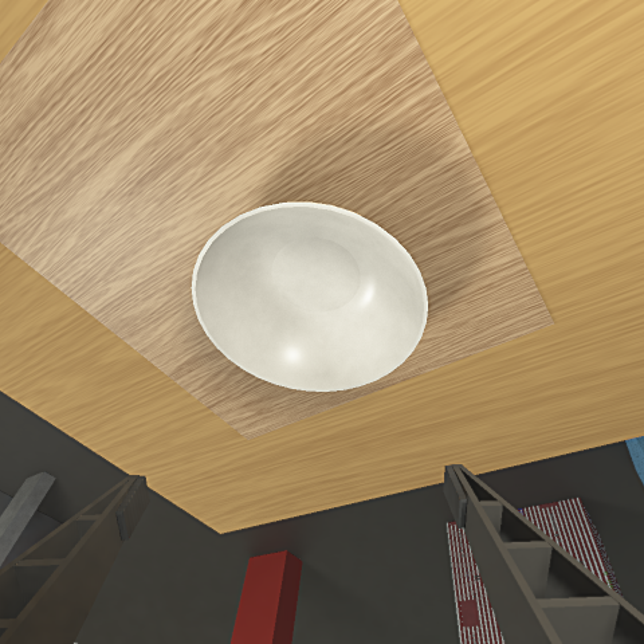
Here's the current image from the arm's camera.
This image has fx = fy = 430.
Am I, at my fingertips, closer than 500 mm to the bowl at pixel <309, 297>? Answer yes or no.
Yes.

Give me the side offset to the surface at <103, 298>, measured from the fingertips. Roughly is fine.
Left 209 mm.

how far left-right is the surface at <396, 6> relative to the hand
Roughly is fine.
Right 52 mm.

Please report the up or down distance, in the wrist camera image, between the gripper's pointing line and the surface at <396, 6>. Roughly is fine.
Up 182 mm.

